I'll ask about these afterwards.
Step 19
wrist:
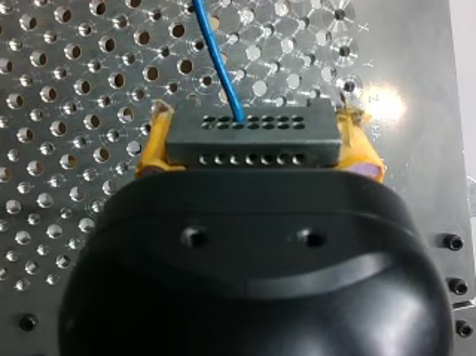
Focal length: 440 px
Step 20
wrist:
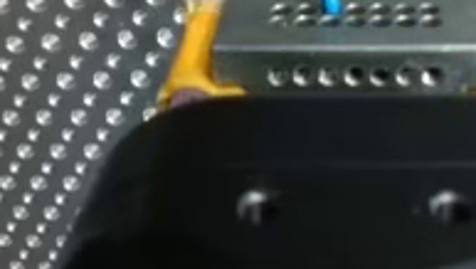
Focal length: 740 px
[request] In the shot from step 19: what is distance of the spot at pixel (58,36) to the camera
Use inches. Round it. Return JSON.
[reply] {"value_in": 10}
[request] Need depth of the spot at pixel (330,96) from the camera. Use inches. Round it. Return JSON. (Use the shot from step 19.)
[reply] {"value_in": 10}
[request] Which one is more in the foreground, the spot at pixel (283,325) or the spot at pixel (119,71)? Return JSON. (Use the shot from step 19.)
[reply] {"value": "spot at pixel (283,325)"}
